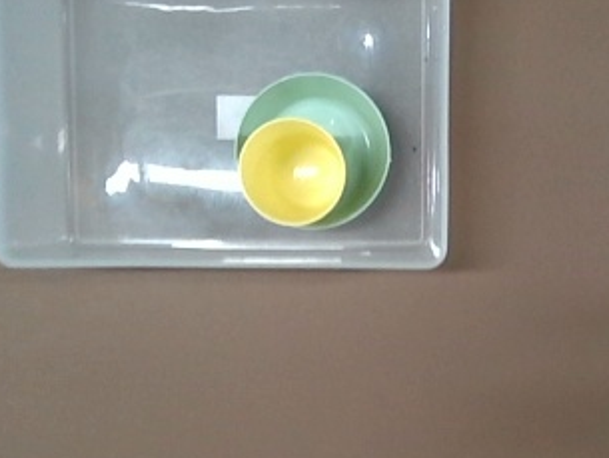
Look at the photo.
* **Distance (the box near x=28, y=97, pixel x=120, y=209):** 108 mm
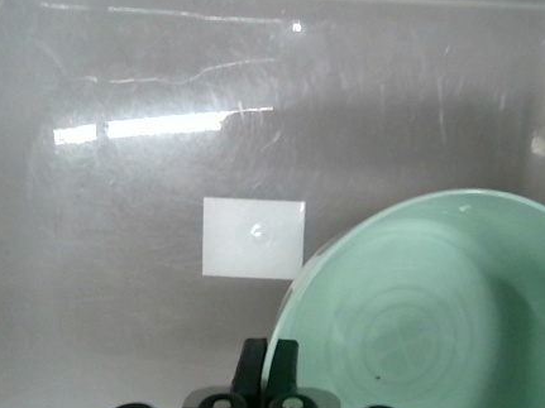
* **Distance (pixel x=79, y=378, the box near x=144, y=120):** 126 mm
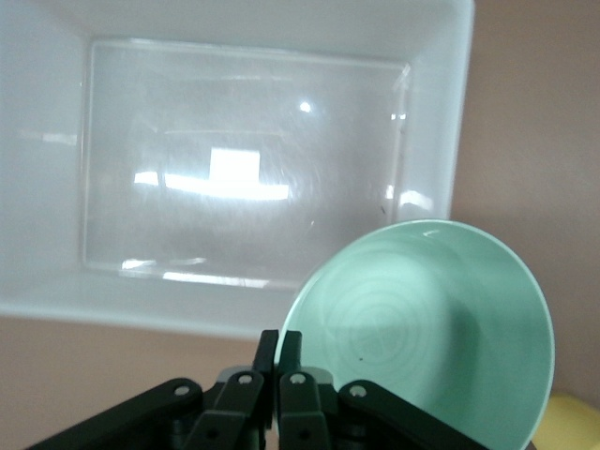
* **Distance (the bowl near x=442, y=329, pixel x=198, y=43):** 307 mm
